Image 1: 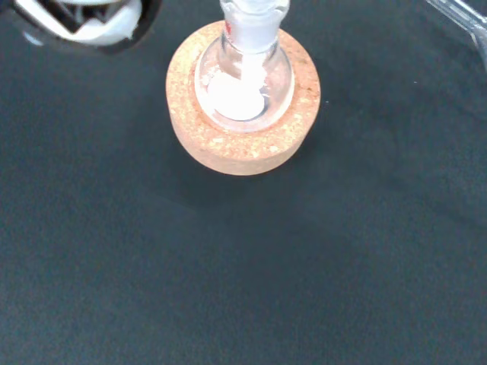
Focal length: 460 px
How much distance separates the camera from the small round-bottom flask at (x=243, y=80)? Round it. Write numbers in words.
twenty-two centimetres
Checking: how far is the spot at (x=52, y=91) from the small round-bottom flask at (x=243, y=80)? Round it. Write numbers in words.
eleven centimetres
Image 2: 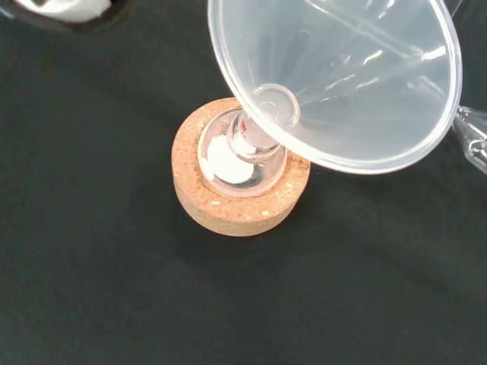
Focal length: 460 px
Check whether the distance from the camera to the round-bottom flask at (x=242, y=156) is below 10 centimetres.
nope
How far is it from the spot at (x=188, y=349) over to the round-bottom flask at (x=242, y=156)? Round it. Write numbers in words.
eleven centimetres
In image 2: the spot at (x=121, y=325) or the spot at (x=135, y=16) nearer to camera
the spot at (x=121, y=325)
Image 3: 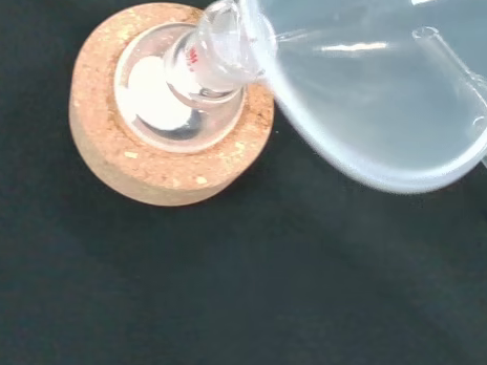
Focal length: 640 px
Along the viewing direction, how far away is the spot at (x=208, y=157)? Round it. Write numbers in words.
twenty-five centimetres
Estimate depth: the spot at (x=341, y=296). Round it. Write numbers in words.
twenty-eight centimetres
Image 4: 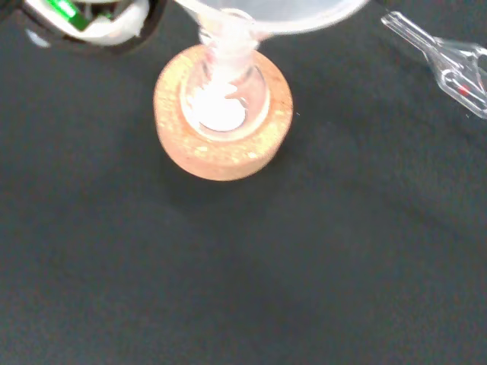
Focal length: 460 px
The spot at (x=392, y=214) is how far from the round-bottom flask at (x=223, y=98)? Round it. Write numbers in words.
thirteen centimetres
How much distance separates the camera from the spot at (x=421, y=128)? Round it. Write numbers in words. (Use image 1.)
twenty-seven centimetres
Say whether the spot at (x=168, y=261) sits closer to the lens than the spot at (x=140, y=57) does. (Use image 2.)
yep
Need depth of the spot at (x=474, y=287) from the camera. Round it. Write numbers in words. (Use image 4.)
twenty-eight centimetres
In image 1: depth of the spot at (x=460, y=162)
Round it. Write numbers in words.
twenty-seven centimetres
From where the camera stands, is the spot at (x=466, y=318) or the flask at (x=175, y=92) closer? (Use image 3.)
the flask at (x=175, y=92)
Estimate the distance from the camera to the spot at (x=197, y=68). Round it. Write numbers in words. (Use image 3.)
twenty-one centimetres
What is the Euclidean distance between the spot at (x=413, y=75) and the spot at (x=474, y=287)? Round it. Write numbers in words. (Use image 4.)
fourteen centimetres
